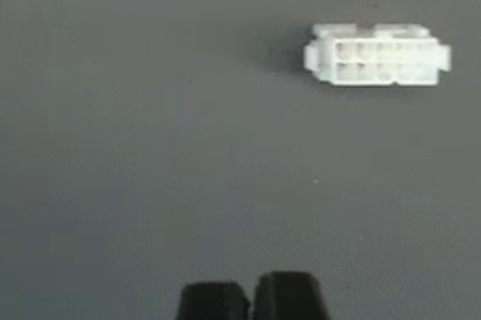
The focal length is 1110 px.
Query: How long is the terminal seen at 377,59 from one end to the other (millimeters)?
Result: 32 mm.
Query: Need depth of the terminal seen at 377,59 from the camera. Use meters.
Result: Somewhere near 0.237 m.
